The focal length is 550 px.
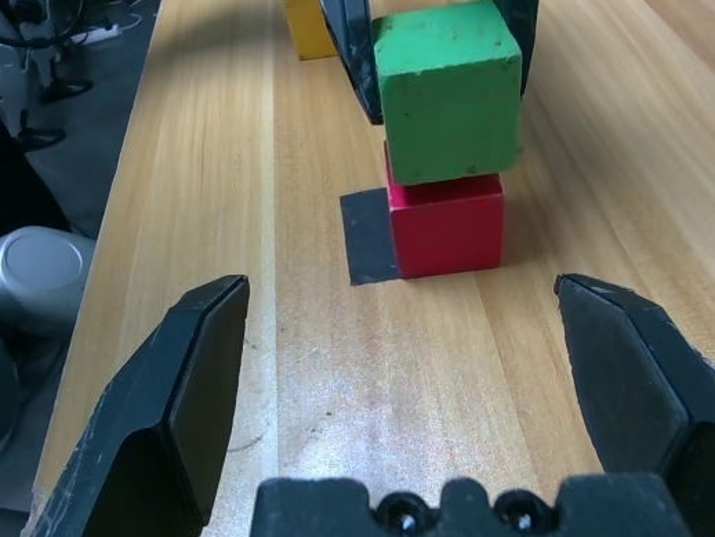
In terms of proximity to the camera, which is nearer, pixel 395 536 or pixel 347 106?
pixel 395 536

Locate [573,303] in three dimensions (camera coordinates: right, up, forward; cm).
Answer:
(4.5, -0.7, 11.5)

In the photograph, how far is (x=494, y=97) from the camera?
16.1 centimetres

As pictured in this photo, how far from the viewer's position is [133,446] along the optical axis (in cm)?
7.4

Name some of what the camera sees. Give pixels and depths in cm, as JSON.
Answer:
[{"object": "red block", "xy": [445, 221], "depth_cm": 19.6}, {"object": "green block", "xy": [447, 87], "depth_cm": 16.0}]

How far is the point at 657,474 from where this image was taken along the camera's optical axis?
0.081 metres

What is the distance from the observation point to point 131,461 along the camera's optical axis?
0.074 m

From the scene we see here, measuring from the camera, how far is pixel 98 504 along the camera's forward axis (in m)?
0.066

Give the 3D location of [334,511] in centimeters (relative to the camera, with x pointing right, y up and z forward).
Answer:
(-0.3, -2.7, 6.0)

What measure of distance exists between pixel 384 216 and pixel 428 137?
0.076 m

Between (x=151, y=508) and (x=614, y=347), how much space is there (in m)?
0.081

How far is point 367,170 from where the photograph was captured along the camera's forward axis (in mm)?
266

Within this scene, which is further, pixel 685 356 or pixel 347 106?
pixel 347 106

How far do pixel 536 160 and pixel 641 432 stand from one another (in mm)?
180

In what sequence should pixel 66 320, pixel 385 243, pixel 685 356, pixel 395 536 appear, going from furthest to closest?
pixel 66 320
pixel 385 243
pixel 685 356
pixel 395 536

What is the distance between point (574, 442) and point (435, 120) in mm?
109

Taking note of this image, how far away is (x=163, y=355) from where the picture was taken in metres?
0.087

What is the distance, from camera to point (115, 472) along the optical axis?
0.231 ft
